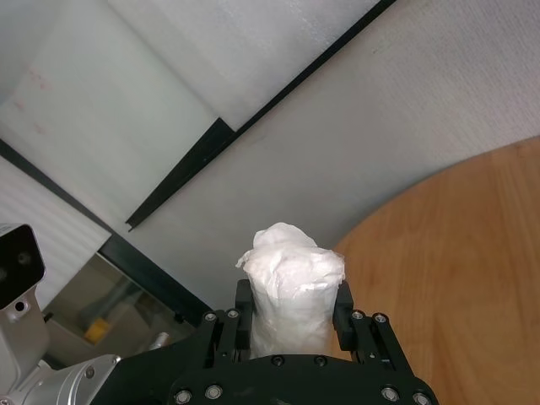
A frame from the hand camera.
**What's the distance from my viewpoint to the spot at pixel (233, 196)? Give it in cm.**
93.1 cm.

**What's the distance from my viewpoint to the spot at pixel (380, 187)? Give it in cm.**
61.1 cm.

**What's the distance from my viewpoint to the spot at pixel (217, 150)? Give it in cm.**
76.7 cm.

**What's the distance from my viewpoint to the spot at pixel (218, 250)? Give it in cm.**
133.5 cm.

